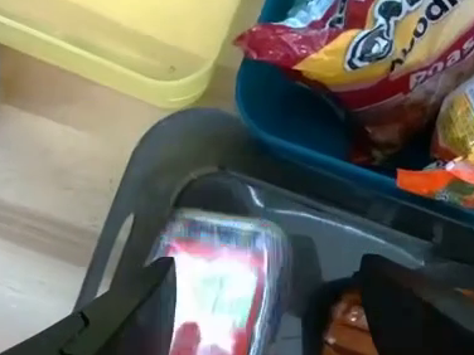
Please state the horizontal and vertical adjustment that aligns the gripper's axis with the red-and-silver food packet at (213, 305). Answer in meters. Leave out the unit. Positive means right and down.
[-0.020, 0.031]

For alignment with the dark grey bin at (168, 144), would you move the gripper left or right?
left

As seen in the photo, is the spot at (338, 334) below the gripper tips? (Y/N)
Y

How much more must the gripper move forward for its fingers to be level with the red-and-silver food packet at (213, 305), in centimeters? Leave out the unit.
3.4

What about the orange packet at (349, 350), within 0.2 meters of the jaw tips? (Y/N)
Y

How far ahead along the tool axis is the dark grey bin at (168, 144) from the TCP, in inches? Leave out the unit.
4.2

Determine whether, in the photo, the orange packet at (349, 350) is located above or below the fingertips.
below

